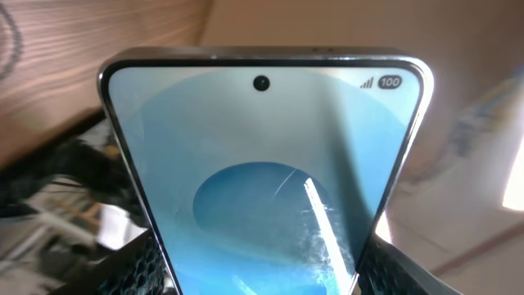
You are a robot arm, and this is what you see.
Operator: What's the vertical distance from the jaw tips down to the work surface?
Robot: The drop is 11.4in.
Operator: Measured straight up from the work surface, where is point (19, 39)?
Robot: It's 0.0in up.
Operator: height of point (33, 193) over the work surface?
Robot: It's 1.1in up.
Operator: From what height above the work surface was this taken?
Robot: The camera is at 10.4in.
